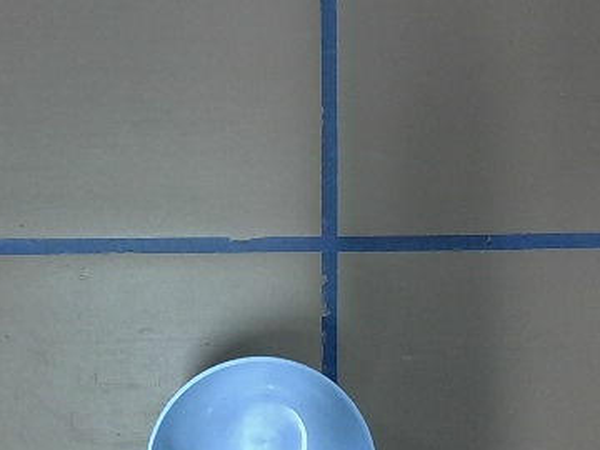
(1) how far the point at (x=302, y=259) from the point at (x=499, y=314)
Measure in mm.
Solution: I get 131 millimeters.
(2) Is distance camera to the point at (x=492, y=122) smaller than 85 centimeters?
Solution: Yes.
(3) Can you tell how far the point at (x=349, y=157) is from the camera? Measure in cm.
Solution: Maybe 49.1 centimeters.
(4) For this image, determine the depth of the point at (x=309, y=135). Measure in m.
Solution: Somewhere near 0.491 meters.
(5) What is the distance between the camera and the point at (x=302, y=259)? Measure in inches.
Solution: 19.6 inches or so.
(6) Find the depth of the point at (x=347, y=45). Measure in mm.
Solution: I'd say 487 millimeters.
